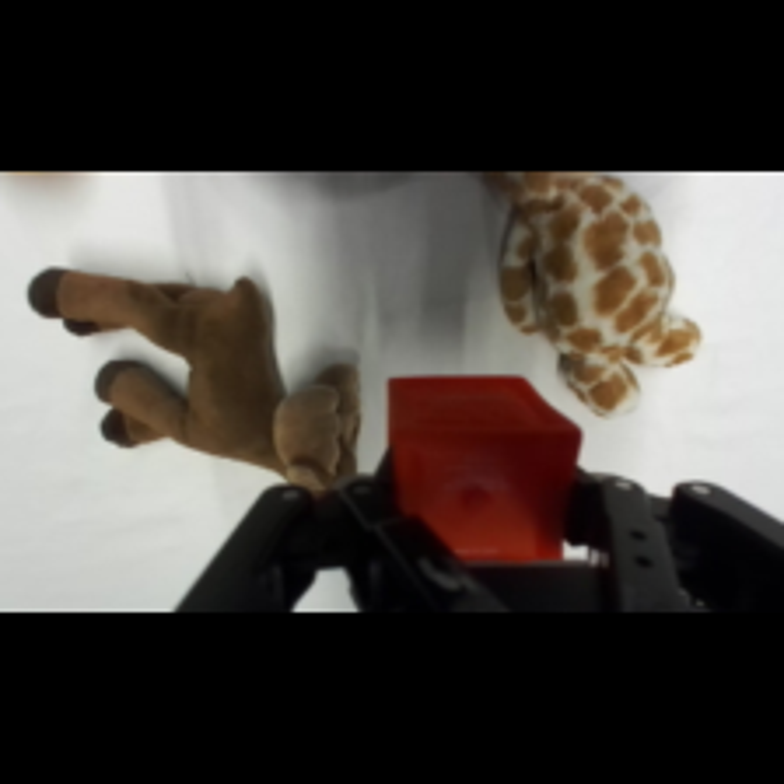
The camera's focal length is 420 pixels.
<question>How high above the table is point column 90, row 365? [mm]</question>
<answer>0</answer>
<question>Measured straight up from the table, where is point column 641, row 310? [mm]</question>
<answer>60</answer>
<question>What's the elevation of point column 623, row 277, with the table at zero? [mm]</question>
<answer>60</answer>
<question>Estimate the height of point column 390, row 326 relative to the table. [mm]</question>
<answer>0</answer>
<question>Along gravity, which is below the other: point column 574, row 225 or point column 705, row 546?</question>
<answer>point column 574, row 225</answer>
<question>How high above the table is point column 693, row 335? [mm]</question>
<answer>23</answer>
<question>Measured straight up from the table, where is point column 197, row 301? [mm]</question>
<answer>34</answer>
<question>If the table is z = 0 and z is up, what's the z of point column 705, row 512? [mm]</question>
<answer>208</answer>
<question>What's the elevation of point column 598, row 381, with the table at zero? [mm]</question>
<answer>39</answer>
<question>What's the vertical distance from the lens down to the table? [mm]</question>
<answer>297</answer>
